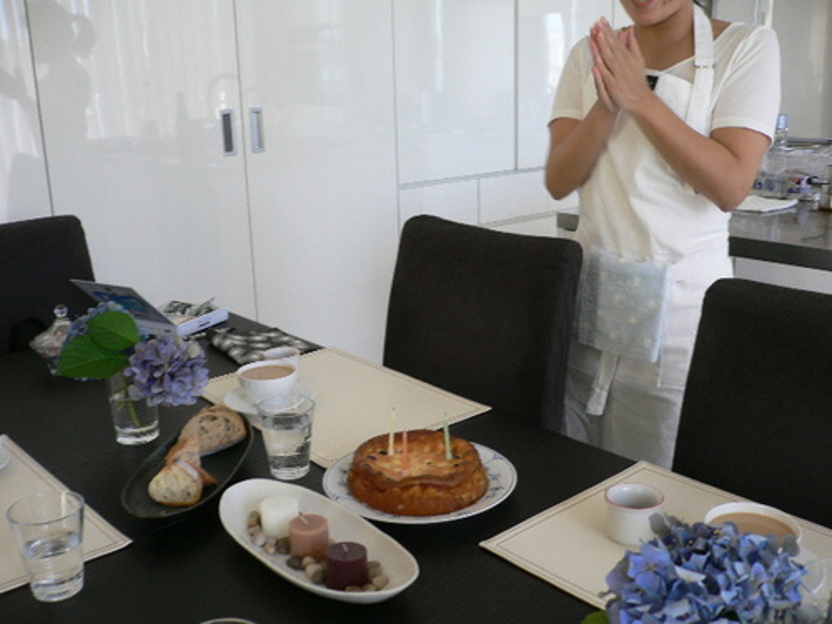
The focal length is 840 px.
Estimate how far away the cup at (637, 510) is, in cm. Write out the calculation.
Endpoints: (633, 483), (633, 546)
True span ~ 7.4 cm
Apparent span = 546 - 483 = 63 px
Depth = focal length * true span / apparent span = 840 * 7.4 / 63 = 98.7 cm
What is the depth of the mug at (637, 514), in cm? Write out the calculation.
Endpoints: (634, 483), (634, 546)
True span ~ 7.4 cm
Apparent span = 546 - 483 = 63 px
Depth = focal length * true span / apparent span = 840 * 7.4 / 63 = 98.7 cm
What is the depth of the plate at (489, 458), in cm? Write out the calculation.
Endpoints: (322, 490), (517, 473)
True span ~ 25.8 cm
Apparent span = sqrt((517 - 322)**2 + (490 - 473)**2) = 196 px
Depth = focal length * true span / apparent span = 840 * 25.8 / 196 = 110.6 cm
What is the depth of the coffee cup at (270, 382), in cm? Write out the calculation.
Endpoints: (239, 388), (297, 371)
True span ~ 10.2 cm
Apparent span = sqrt((297 - 239)**2 + (388 - 371)**2) = 60 px
Depth = focal length * true span / apparent span = 840 * 10.2 / 60 = 142.8 cm
